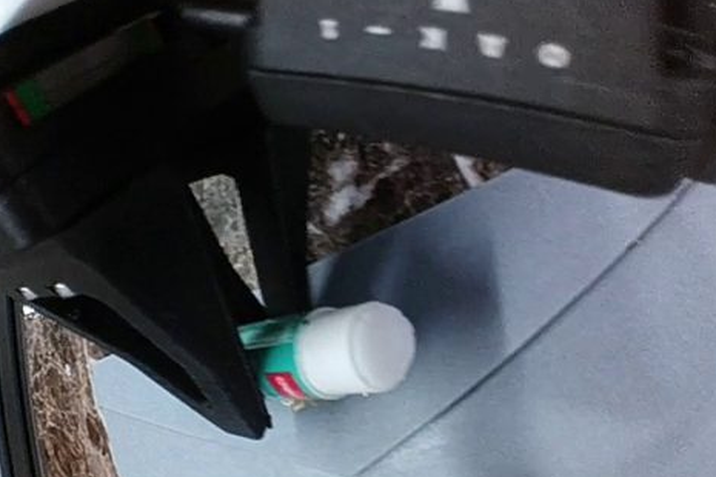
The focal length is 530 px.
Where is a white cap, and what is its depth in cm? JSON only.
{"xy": [358, 348], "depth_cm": 9.5}
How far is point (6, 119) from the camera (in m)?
0.061
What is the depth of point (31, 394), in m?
0.240
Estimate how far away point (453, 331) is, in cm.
12.1
